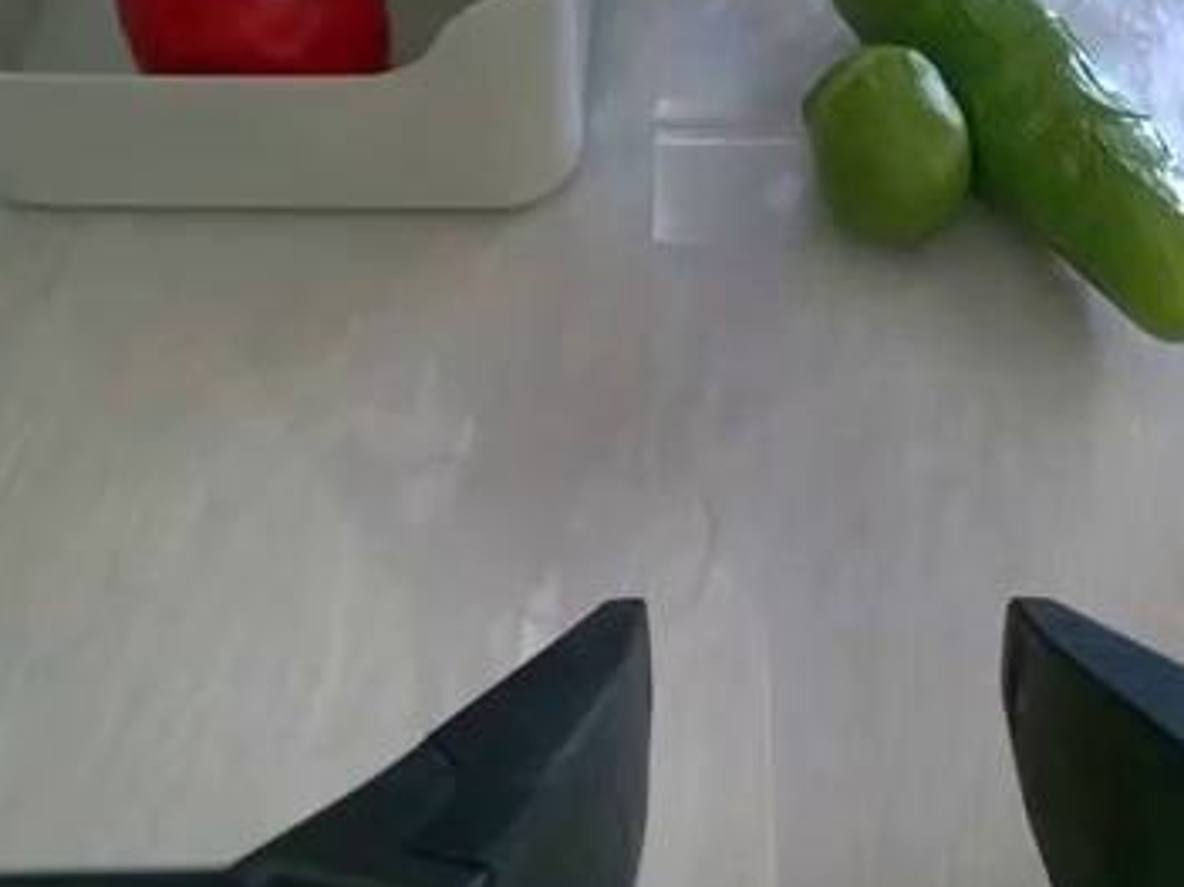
So how far away from us is the cucumber at (1074, 163) in this picture? Measure in centimetres.
29.0 centimetres

To grasp the lime at (885, 123), what opening width is needed? Measure in centimetres.
4.1 centimetres

